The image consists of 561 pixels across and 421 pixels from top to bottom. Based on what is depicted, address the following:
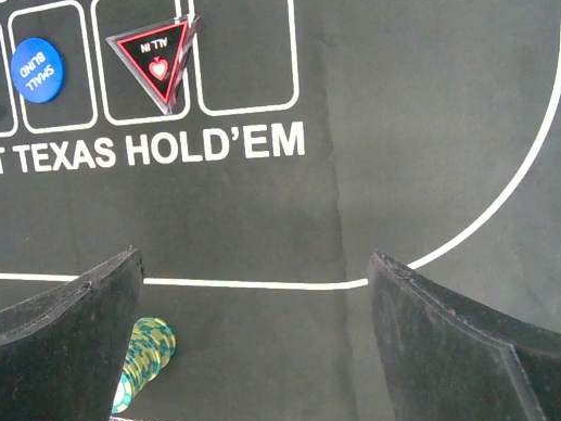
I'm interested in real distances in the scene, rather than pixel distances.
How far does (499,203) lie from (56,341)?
258 millimetres

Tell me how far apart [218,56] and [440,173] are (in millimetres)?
165

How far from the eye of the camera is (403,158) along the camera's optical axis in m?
0.275

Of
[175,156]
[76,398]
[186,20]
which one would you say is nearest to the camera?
[76,398]

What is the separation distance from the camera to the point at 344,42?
10.55 inches

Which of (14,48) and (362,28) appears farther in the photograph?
(14,48)

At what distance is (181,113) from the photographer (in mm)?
303

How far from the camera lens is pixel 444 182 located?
0.272m

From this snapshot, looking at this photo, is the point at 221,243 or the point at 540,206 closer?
the point at 540,206

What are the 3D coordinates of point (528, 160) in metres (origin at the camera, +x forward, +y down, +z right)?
(0.258, -0.030, 0.147)

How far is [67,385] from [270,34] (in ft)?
0.805

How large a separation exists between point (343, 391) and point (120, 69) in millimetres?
289

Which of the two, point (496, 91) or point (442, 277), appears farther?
point (442, 277)

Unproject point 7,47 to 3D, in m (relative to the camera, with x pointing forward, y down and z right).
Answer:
(0.326, -0.132, -0.220)

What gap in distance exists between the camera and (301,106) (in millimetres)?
282

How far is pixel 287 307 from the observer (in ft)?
1.032

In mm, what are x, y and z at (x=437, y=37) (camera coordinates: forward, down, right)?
(256, -103, 93)

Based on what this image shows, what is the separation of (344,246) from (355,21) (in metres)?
0.146

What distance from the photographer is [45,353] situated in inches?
3.15

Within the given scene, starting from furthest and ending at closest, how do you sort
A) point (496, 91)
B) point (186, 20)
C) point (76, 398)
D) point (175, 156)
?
point (175, 156) → point (186, 20) → point (496, 91) → point (76, 398)

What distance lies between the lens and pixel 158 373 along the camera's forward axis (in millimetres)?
355

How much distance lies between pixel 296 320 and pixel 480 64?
20.6cm

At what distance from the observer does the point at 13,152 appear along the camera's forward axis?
0.345m
